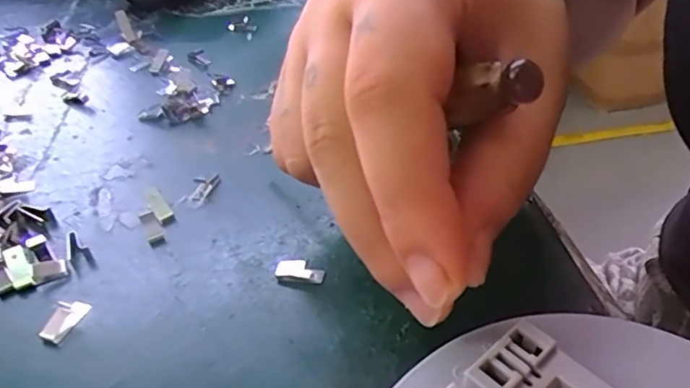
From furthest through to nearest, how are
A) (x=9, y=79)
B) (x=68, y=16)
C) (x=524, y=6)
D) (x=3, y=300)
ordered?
(x=68, y=16), (x=9, y=79), (x=3, y=300), (x=524, y=6)

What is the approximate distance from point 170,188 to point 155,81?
91 millimetres

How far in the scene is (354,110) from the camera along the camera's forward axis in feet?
0.39

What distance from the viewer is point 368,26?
0.12 meters

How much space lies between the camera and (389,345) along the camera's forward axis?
0.16m

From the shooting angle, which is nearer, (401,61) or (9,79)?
(401,61)

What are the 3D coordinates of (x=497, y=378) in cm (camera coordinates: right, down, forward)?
(3.3, 4.0, 12.1)

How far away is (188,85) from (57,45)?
0.10 meters

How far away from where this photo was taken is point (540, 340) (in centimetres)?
12.7

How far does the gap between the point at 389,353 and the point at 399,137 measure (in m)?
0.07

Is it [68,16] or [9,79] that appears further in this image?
[68,16]

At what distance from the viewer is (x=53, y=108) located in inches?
10.86

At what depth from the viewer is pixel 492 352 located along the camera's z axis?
12.6cm

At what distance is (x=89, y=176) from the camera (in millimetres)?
229

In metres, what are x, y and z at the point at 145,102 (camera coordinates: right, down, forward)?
(-0.092, -0.042, 0.274)

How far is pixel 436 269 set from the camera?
0.12 meters

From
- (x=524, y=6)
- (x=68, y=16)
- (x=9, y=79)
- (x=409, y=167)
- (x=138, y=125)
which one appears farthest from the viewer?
(x=68, y=16)

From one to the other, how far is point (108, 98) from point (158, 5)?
111 millimetres

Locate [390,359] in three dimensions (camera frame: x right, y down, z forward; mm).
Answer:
(12, 44, 153)

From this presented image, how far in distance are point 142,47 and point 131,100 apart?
5.8 centimetres

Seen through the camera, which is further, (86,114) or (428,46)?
(86,114)

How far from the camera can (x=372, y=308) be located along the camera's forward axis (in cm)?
16.8
